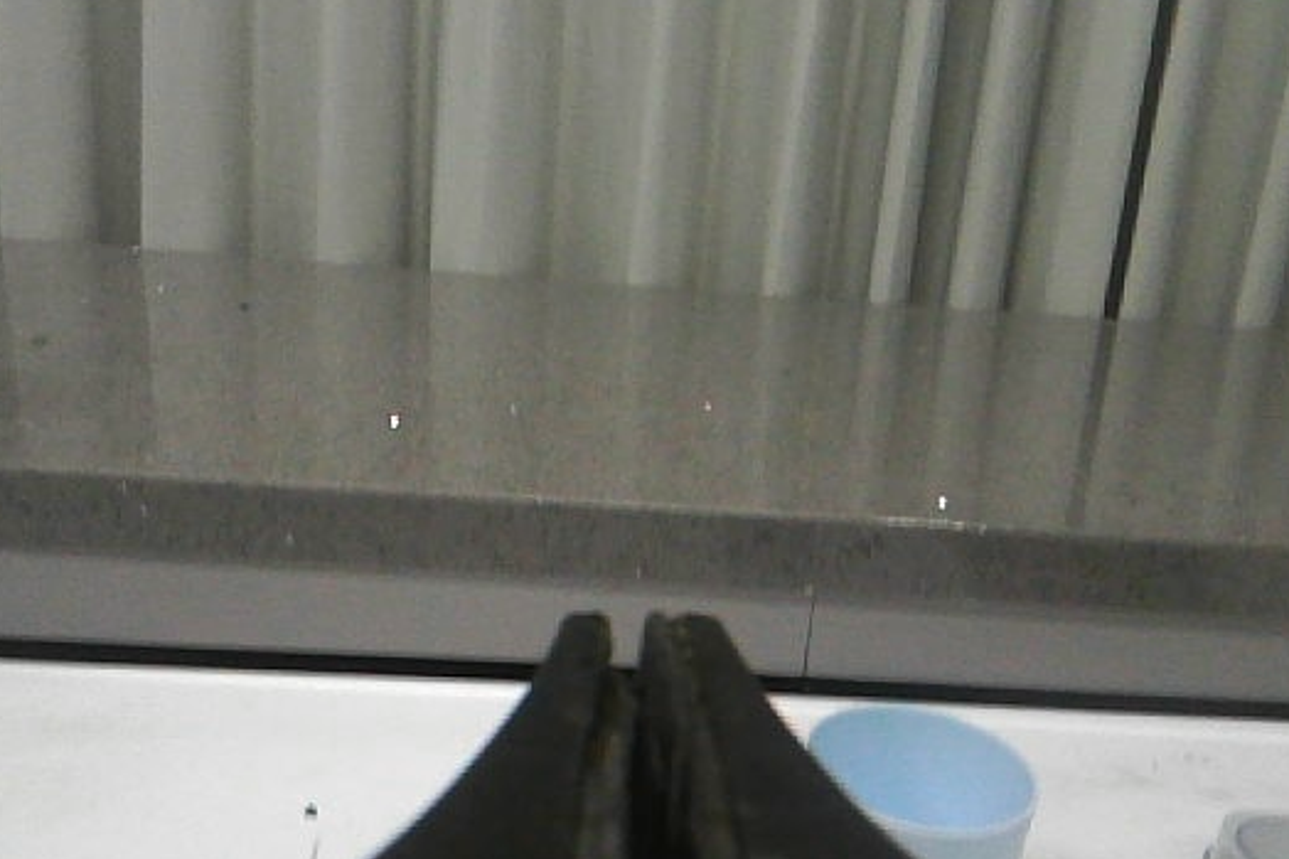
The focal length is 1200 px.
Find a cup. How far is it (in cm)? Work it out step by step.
Pixel: (928, 801)
Edges: (850, 709), (1021, 850)
Size in the image = sqrt((1021 - 850)^2 + (850 - 709)^2) = 222 px
Actual size ≈ 7.6 cm
Distance = focal length * actual size / size in the image = 1200 * 7.6 / 222 = 41.1 cm
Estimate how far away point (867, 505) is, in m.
0.604
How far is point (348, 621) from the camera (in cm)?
59.6
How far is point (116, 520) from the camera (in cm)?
57.3
